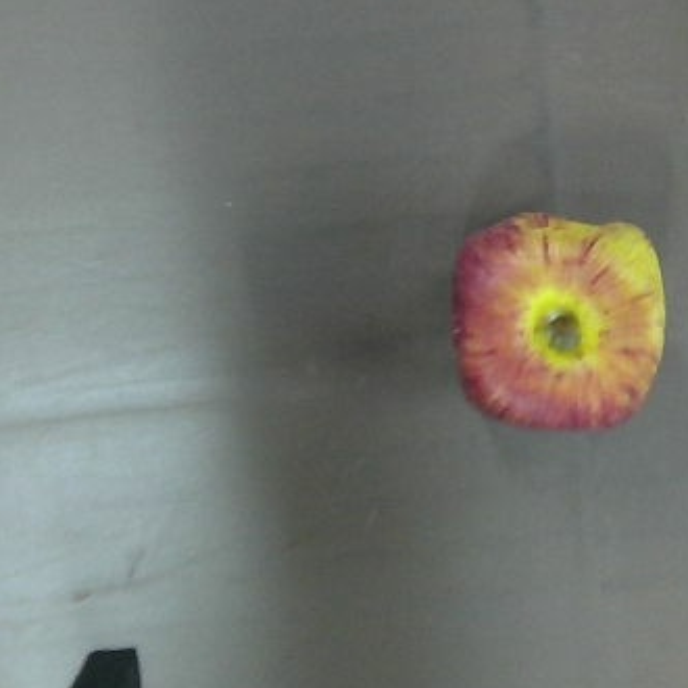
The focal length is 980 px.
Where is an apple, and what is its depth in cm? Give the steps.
Pixel: (555, 297)
Endpoints: (558, 217), (558, 428)
Apparent span = 428 - 217 = 211 px
Real span ≈ 6.0 cm
Depth = focal length · real span / apparent span = 980 · 6.0 / 211 = 27.9 cm
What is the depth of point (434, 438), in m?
0.34
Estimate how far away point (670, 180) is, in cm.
32.2
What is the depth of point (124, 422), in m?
0.34
